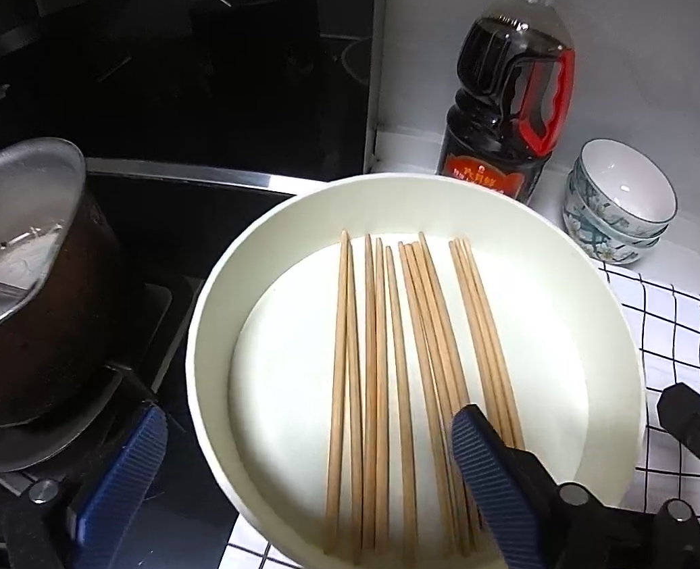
estimated depth of the spot at pixel (341, 382) (cm)	26.5
the spot at pixel (180, 332) depth (cm)	30.4
d(the spot at pixel (374, 464), the spot at pixel (341, 382)) (cm)	5.8
the spot at pixel (636, 307)-the spot at pixel (504, 529) closer to camera	spot at pixel (504, 529)
farther one between the spot at pixel (540, 293) and the spot at pixel (181, 403)	spot at pixel (540, 293)
depth at the spot at pixel (374, 464) (cm)	23.5
the spot at pixel (504, 529) to the spot at pixel (636, 307) dist (cm)	36.3
